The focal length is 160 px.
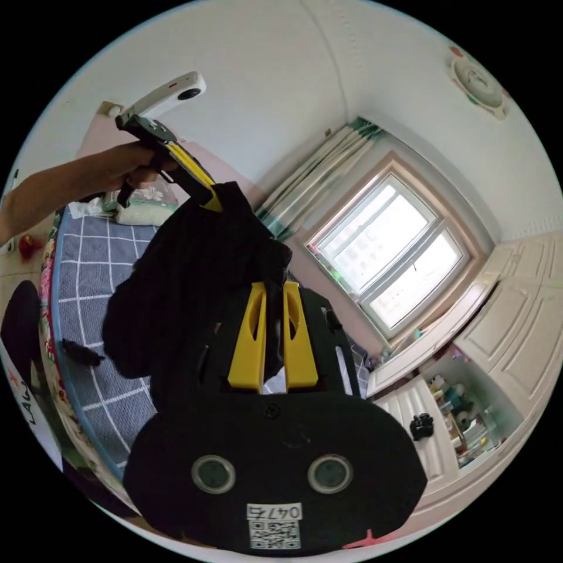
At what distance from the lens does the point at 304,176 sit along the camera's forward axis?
1.57m

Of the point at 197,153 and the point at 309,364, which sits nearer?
the point at 309,364

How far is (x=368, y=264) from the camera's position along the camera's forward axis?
182.3 cm

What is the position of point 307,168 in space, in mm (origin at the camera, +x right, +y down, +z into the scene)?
(263, -1294, 1552)

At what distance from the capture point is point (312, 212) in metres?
1.76

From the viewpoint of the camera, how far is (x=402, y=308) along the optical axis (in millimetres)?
1623

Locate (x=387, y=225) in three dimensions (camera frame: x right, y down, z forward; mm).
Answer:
(1262, -732, 1703)

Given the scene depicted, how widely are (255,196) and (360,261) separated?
145.9 centimetres

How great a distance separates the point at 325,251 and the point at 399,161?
59.35 inches

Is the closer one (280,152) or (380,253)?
(280,152)

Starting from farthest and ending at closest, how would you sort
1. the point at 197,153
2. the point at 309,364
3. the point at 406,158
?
1. the point at 406,158
2. the point at 197,153
3. the point at 309,364

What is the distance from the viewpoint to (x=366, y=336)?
5.432 feet

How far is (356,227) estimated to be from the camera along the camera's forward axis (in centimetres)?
186.2

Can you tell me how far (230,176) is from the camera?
130.6 cm

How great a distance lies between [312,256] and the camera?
1.83 m

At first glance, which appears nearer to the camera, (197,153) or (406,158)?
(197,153)

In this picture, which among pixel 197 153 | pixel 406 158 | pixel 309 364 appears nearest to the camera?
pixel 309 364

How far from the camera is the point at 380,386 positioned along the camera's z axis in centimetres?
110.3

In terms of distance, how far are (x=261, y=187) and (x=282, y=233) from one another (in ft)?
1.91

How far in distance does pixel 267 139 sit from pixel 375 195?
1.43 metres

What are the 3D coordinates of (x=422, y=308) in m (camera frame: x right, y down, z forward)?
(1.619, 0.263, 1.511)

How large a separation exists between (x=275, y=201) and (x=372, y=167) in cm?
122.1

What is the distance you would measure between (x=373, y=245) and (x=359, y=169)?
923 mm
